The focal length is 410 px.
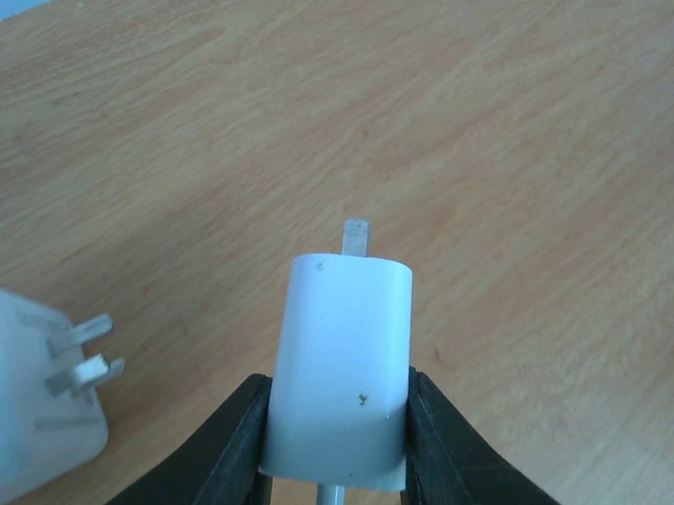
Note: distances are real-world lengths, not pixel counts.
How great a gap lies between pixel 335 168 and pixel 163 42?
120 mm

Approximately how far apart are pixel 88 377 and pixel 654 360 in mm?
229

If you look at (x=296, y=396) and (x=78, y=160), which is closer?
(x=296, y=396)

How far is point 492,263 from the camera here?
0.19 m

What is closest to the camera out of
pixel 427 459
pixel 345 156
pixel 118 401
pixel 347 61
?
pixel 427 459

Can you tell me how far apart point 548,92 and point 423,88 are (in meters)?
0.07

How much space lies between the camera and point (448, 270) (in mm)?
191

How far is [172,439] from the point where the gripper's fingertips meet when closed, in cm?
9.6

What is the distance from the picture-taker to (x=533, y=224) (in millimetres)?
203

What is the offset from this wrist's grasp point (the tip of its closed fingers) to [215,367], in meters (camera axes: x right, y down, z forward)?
(-0.049, 0.014, 0.072)

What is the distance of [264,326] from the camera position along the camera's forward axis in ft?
0.57

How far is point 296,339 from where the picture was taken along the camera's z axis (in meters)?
0.08

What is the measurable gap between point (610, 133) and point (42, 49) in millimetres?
310

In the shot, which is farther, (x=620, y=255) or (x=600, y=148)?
(x=600, y=148)

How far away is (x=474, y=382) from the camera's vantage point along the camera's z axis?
0.17 meters

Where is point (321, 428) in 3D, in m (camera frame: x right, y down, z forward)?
(-0.002, 0.031, 0.071)

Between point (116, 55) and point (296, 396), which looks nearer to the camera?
point (296, 396)

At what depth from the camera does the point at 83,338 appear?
0.458 ft

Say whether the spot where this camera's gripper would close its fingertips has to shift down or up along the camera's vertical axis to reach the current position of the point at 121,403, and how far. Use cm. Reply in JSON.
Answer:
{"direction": "down", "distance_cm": 2.6}

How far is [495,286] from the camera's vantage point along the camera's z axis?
0.19 metres

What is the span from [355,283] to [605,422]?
0.16 metres

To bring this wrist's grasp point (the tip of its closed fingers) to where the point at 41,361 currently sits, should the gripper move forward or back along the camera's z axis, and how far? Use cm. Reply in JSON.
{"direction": "forward", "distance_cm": 3.6}

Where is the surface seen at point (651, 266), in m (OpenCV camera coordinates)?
(0.156, 0.009, 0.200)

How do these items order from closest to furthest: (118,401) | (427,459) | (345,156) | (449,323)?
(427,459), (118,401), (449,323), (345,156)

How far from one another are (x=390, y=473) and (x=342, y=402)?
14mm

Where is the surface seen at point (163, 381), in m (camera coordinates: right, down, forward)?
(-0.068, 0.053, 0.163)

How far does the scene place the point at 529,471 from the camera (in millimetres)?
163
